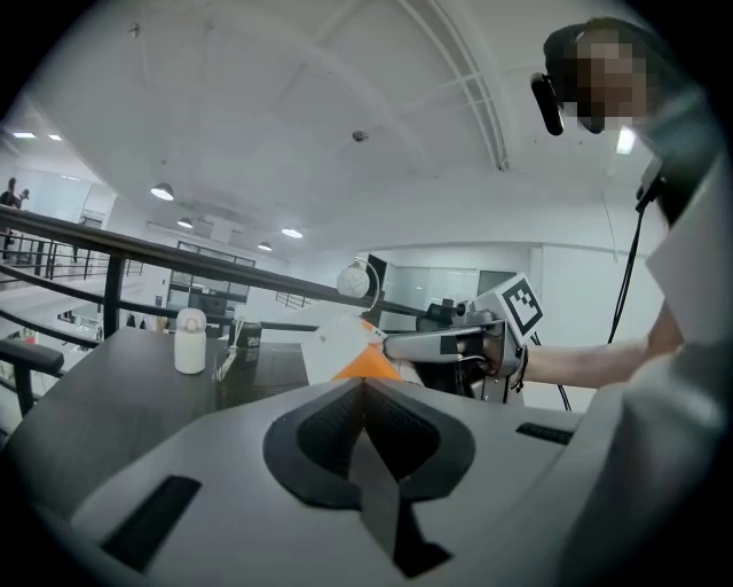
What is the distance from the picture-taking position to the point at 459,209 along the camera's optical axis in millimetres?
2363

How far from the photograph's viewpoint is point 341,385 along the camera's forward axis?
0.09 meters

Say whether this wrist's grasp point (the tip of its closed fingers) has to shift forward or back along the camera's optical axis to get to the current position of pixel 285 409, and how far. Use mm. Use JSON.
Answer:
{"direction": "back", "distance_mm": 45}

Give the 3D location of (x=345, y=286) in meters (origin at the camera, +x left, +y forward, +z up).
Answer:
(0.070, 0.638, 0.031)

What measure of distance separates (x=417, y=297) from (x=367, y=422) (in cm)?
475.1

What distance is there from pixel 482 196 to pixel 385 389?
123.23 inches

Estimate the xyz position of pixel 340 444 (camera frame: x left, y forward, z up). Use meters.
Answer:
(0.013, 0.078, -0.083)

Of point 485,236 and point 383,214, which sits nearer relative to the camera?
point 485,236

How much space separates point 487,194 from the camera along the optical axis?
2.08 metres

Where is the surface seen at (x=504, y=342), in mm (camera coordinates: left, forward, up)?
(-140, 141, -48)

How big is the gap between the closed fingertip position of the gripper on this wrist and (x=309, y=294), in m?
0.76

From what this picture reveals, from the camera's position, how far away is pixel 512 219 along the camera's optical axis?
1839 millimetres

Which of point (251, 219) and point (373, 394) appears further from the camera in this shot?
point (251, 219)

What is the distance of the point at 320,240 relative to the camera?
473.0cm

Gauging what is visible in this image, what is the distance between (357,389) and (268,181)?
184.27 inches

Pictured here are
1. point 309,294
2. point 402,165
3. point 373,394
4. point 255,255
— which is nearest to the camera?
point 373,394

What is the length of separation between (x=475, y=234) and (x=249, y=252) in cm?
699.3

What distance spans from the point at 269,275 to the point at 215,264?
0.717ft

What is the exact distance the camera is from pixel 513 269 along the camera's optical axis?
118.51 inches

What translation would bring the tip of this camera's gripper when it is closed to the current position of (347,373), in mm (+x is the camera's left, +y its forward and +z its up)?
(22, 28, -13)

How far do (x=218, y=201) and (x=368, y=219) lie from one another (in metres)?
4.41

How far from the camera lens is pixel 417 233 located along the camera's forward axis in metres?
2.85

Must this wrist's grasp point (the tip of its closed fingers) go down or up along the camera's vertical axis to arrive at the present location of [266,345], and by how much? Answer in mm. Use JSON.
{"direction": "down", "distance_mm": 139}

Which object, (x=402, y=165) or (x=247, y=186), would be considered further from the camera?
(x=247, y=186)

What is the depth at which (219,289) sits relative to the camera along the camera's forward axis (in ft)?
17.52

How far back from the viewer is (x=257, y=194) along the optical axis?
3656 millimetres

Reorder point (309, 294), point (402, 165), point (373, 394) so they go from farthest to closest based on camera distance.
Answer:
point (402, 165) > point (309, 294) > point (373, 394)
